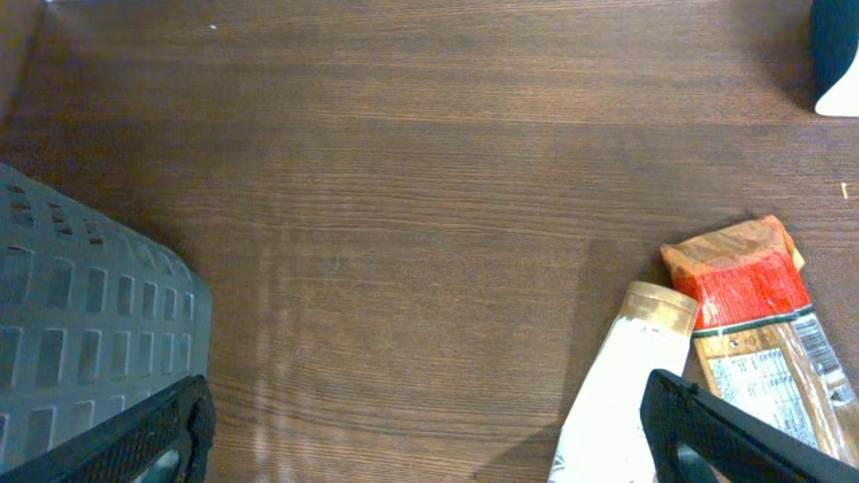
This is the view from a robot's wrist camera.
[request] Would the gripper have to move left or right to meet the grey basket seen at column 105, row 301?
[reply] left
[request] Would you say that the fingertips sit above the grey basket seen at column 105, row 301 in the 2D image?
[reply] no
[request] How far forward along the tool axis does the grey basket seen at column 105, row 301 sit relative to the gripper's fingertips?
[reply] 13.4 cm
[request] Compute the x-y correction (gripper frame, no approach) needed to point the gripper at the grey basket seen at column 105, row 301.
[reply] 18.4 cm left / 6.5 cm down
